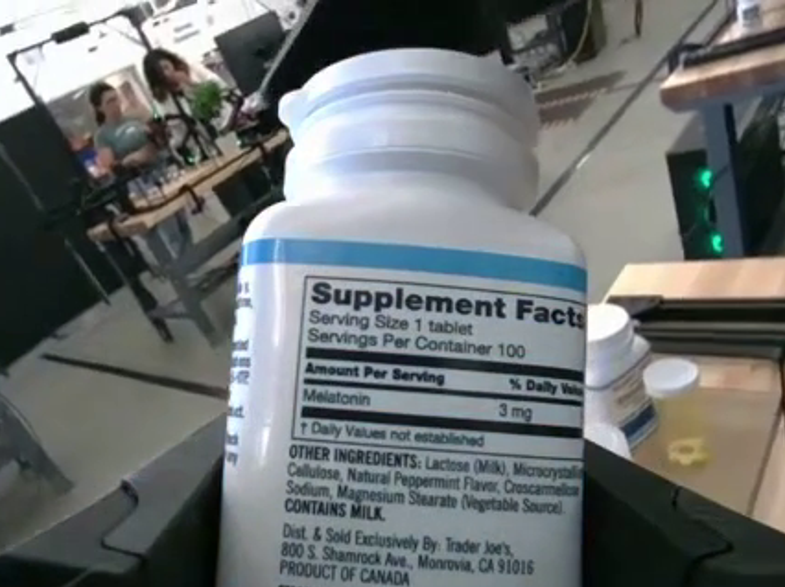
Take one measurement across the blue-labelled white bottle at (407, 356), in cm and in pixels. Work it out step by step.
True size: about 4.4 cm
Endpoints: (232, 353), (584, 360)
Apparent size = sqrt((584 - 232)^2 + (360 - 353)^2) = 352 px
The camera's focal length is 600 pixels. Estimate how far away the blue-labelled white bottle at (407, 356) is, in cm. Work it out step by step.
Distance from the camera = focal length * true size / apparent size = 600 * 4.4 / 352 = 7.5 cm
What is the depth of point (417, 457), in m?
0.068
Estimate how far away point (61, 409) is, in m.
3.709
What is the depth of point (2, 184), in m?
4.356
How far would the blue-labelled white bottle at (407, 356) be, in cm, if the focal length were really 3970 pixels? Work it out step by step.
Distance from the camera = focal length * true size / apparent size = 3970 * 4.4 / 352 = 49.6 cm
